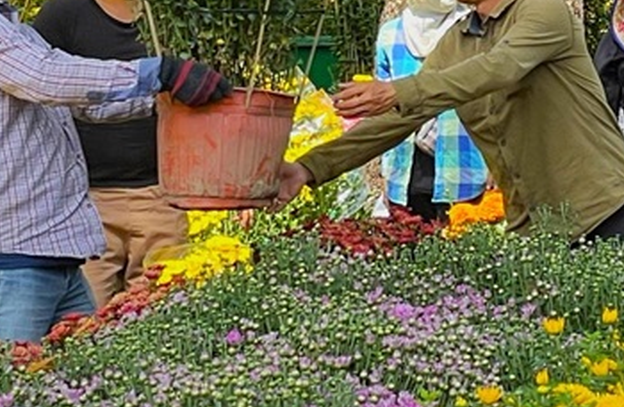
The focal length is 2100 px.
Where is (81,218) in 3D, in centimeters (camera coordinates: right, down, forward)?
(-62, 4, 564)

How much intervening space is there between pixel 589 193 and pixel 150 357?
1.91m

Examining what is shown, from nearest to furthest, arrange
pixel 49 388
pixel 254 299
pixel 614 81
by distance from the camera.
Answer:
pixel 49 388, pixel 254 299, pixel 614 81

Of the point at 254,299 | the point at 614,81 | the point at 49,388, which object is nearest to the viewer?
the point at 49,388

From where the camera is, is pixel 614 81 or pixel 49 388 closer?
pixel 49 388

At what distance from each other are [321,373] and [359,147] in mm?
1516

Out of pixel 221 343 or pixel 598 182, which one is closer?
pixel 221 343

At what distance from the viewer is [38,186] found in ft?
18.1

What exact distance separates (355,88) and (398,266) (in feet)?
3.00

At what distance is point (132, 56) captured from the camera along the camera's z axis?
22.6ft

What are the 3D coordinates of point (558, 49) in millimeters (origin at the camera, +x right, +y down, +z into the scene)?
(688, -430, 5859)

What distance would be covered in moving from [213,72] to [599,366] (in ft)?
4.42

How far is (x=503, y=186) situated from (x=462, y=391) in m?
1.97

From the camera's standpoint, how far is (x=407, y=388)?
15.1 feet

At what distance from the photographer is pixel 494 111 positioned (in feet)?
20.0

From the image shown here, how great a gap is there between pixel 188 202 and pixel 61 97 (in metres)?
0.42

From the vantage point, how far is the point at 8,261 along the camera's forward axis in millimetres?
5567

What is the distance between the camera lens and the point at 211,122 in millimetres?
4951

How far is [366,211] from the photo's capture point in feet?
27.0

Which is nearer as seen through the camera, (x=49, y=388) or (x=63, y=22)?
(x=49, y=388)

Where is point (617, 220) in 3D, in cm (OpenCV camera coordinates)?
(89, 5, 613)

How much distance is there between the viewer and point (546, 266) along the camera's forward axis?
563 cm

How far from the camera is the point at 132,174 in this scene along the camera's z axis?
698 centimetres
